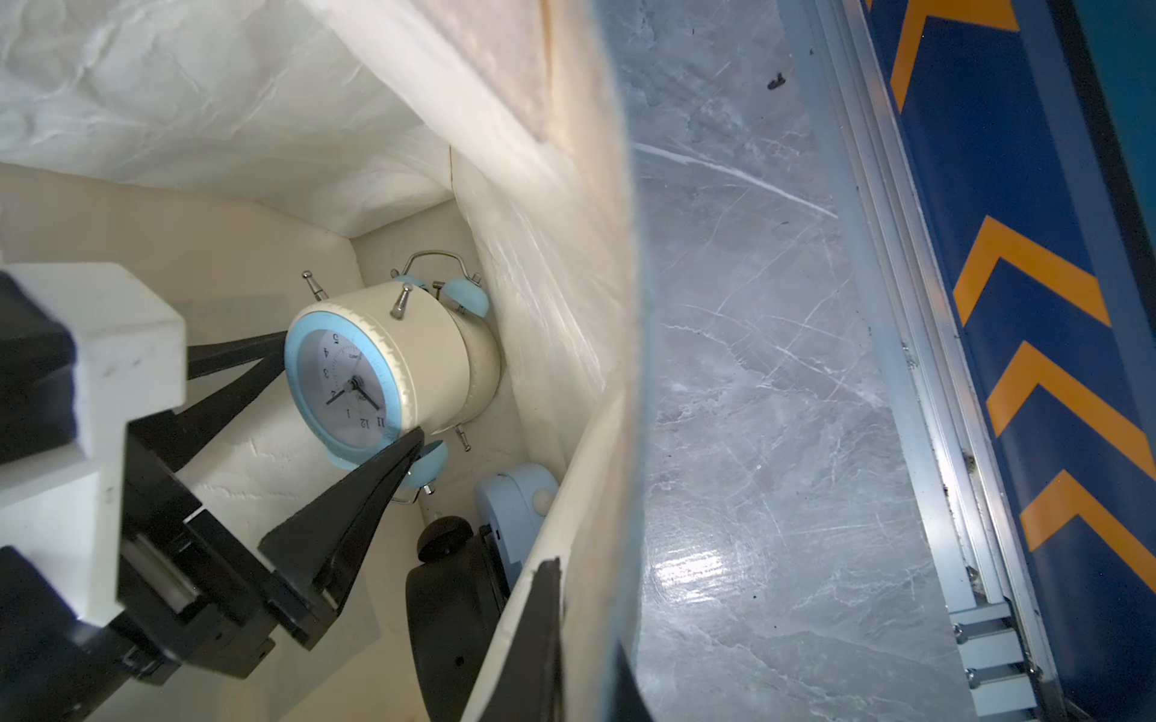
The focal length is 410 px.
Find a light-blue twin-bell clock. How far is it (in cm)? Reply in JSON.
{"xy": [391, 357], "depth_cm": 20.2}
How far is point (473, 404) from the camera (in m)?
0.274
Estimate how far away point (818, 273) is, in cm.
29.4
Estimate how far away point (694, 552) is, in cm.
29.9
